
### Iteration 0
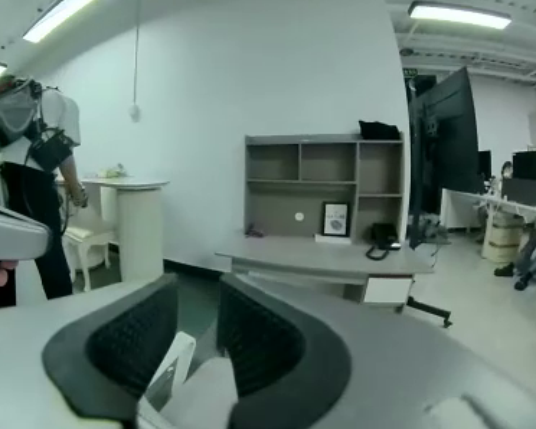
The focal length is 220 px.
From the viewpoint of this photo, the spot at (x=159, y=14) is 1.19 meters away.
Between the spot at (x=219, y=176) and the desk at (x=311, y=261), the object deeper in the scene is the spot at (x=219, y=176).
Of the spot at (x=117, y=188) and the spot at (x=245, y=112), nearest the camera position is the spot at (x=117, y=188).

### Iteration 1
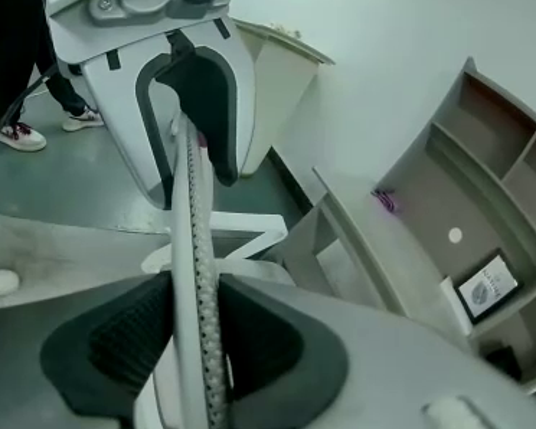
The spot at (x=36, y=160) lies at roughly 0.54 meters from the camera.
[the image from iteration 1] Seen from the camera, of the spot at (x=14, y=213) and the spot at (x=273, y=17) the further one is the spot at (x=273, y=17).

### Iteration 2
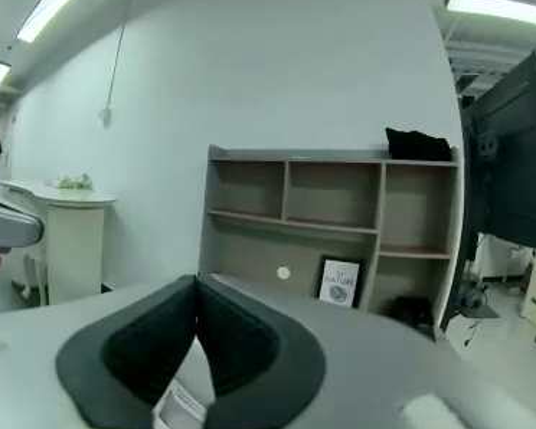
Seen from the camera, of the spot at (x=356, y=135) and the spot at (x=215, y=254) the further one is the spot at (x=215, y=254).
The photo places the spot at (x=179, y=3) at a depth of 0.92 meters.
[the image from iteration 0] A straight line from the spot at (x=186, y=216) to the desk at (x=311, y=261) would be 0.94 meters long.
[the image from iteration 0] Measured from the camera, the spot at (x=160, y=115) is 1.39 meters away.
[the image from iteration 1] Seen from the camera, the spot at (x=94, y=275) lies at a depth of 0.73 meters.
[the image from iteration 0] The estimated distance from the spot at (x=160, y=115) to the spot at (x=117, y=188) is 0.75 meters.
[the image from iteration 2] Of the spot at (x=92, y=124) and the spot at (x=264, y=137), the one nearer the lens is the spot at (x=264, y=137).
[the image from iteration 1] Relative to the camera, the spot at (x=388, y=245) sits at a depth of 0.65 meters.
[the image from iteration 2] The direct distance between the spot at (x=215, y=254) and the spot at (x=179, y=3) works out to 1.57 meters.
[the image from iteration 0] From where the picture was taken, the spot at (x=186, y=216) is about 1.54 meters away.
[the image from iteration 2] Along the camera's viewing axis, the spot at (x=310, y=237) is 0.88 meters out.
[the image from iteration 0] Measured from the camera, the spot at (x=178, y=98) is 1.34 meters away.
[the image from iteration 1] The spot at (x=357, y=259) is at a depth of 0.62 meters.
